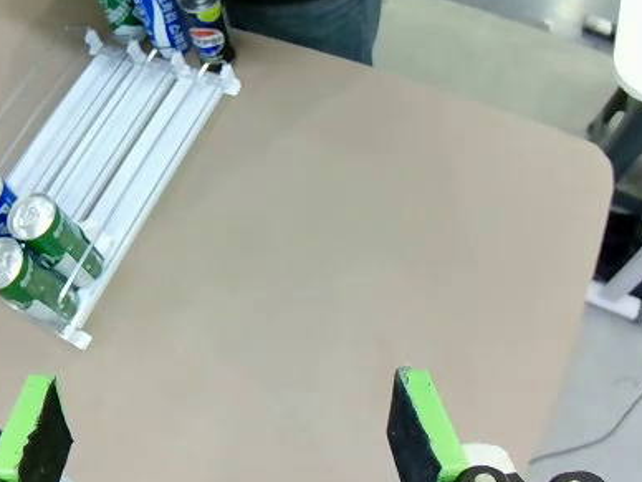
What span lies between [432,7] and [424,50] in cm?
18.6

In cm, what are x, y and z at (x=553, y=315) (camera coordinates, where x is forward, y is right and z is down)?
(56.4, 22.9, 7.4)

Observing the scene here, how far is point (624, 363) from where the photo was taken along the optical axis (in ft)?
4.367

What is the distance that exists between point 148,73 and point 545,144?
505 millimetres

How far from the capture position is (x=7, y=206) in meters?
0.531

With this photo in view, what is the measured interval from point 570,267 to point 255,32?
21.69 inches

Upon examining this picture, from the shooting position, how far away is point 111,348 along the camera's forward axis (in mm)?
666

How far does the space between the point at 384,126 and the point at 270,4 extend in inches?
10.25

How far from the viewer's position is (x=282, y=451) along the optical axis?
0.577m

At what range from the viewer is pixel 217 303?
25.54 inches

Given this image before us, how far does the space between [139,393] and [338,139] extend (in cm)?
36.6

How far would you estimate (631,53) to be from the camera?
648 millimetres

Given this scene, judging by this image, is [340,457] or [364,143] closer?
[340,457]

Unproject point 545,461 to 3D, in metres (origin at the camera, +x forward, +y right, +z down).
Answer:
(1.282, 0.530, 0.508)

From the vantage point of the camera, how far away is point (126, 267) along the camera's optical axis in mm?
692

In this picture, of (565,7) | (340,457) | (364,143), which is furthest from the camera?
(565,7)

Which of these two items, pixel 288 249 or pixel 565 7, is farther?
pixel 565 7

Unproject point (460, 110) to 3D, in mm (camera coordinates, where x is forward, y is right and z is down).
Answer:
(674, 164, -147)

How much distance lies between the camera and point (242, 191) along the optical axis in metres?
0.698

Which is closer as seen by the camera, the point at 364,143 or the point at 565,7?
the point at 364,143

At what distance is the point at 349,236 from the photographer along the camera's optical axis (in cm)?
64.8

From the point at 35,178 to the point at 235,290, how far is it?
308 millimetres

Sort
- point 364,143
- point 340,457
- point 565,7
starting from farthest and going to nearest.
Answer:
point 565,7 → point 364,143 → point 340,457
